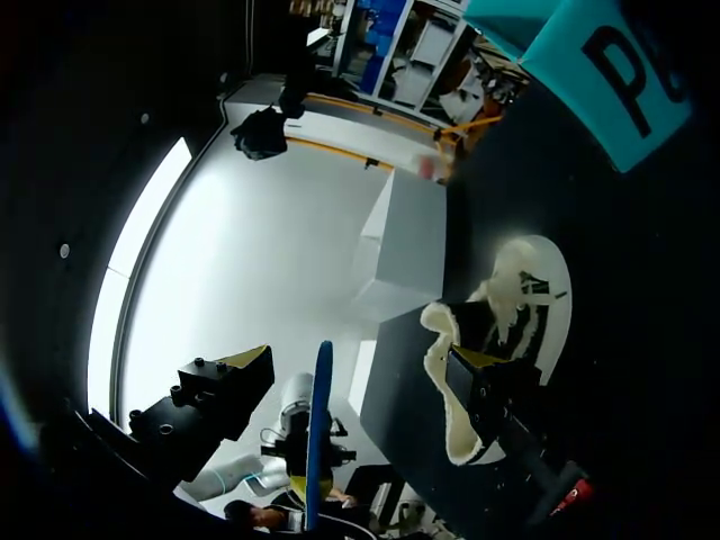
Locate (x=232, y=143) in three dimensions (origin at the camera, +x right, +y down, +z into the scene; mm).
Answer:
(-1301, -1244, 1893)

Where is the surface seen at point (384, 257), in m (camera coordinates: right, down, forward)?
(0.041, -0.019, 0.437)

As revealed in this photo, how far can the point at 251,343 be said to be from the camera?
146.9 centimetres

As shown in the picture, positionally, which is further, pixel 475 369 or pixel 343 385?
pixel 343 385

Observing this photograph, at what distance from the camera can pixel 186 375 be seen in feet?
0.201

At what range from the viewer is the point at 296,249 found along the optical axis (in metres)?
1.704

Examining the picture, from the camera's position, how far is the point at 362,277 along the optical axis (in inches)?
30.84

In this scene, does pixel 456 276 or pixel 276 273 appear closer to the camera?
pixel 456 276

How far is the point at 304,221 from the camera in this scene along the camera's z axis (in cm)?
176.9

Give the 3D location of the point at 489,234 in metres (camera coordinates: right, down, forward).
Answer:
(0.203, -0.052, 0.336)

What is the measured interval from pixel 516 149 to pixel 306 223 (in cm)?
163.1

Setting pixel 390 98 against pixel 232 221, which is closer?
pixel 232 221

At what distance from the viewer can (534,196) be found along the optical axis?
24.2cm

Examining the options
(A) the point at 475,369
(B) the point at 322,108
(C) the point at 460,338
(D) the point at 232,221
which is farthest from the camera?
(B) the point at 322,108

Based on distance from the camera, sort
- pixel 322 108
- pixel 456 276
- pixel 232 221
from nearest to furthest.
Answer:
pixel 456 276
pixel 232 221
pixel 322 108

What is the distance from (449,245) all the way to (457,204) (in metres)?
0.095

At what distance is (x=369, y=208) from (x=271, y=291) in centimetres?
98.4

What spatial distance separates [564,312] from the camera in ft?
0.496

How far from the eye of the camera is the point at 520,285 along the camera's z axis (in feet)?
0.570

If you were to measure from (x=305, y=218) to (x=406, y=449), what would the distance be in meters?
1.677

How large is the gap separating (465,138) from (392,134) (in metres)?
0.735

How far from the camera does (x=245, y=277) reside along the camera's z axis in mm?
1584

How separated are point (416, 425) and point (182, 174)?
95.83 inches
